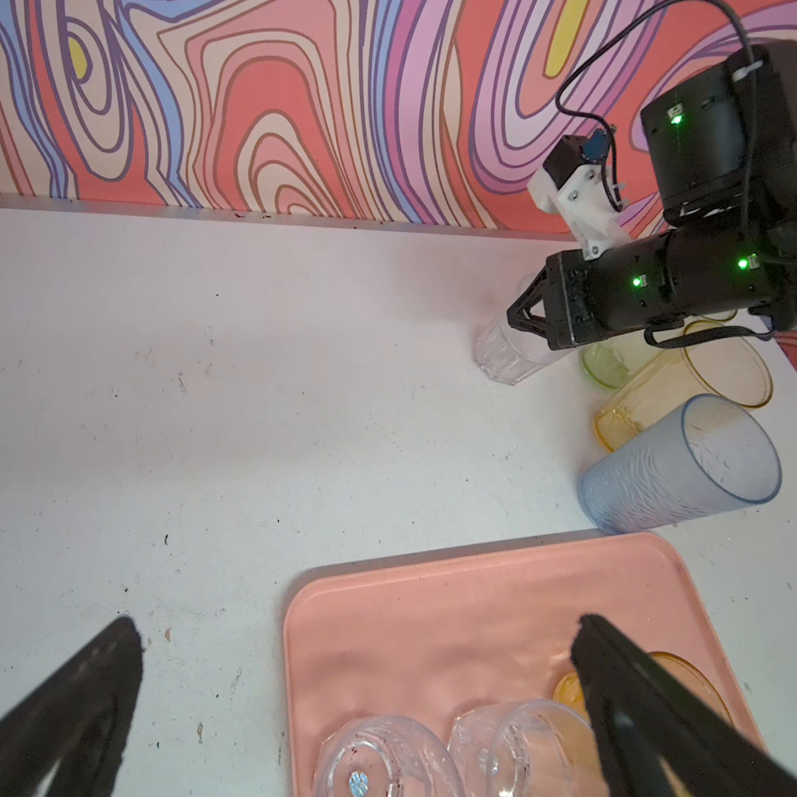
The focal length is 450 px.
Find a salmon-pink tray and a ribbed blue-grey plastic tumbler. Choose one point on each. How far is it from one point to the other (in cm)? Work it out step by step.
Salmon-pink tray: at (430, 640), depth ≈ 35.6 cm
Ribbed blue-grey plastic tumbler: at (679, 460), depth ≈ 33.4 cm
Offset across the image ≈ 22.8 cm
Depth offset = 35.6 - 33.4 = 2.2 cm
Total distance = √(offset across the image² + depth offset²) = √(22.8² + 2.2²) = 22.9 cm
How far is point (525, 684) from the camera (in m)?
0.355
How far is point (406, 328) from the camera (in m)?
0.510
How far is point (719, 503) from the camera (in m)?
0.326
